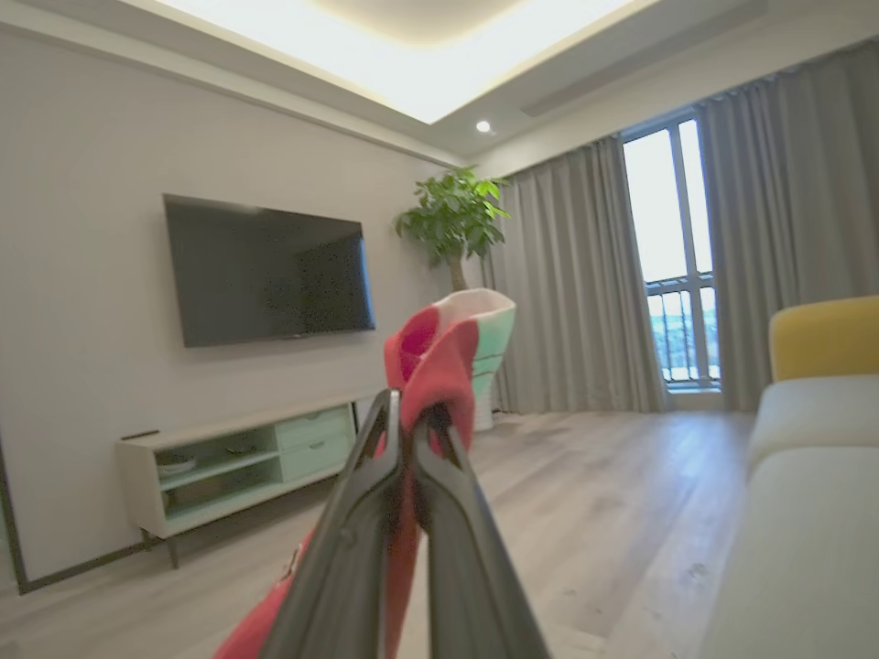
Question: What's the camera's distance to the wall-mounted television?
A: 2.41 m
B: 0.52 m
C: 1.12 m
Answer: A: 2.41 m

Question: I need to know which of the low cabinet and the potted plant is farther from the camera.
A: the low cabinet
B: the potted plant
Answer: B: the potted plant

Question: Judging by the image, how wide do you think the wall-mounted television is?
A: 0.71 m
B: 0.34 m
Answer: A: 0.71 m

